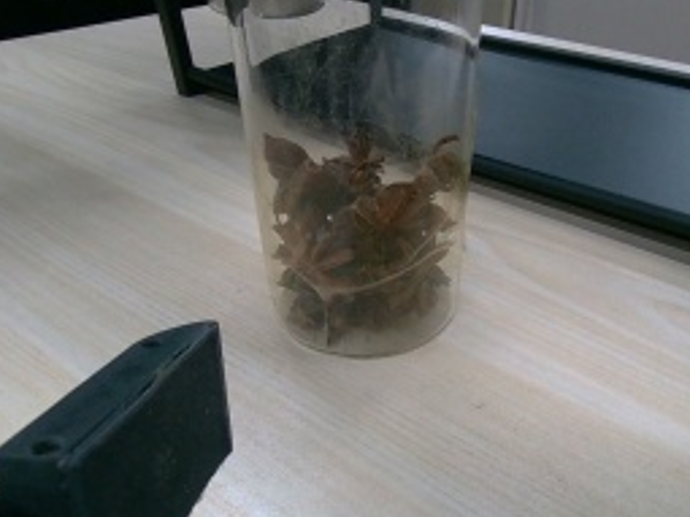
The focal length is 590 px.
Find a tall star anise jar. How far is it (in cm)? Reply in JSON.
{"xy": [355, 52], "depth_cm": 13.6}
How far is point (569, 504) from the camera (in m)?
0.147
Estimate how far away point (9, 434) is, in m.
0.158
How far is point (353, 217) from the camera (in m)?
0.160
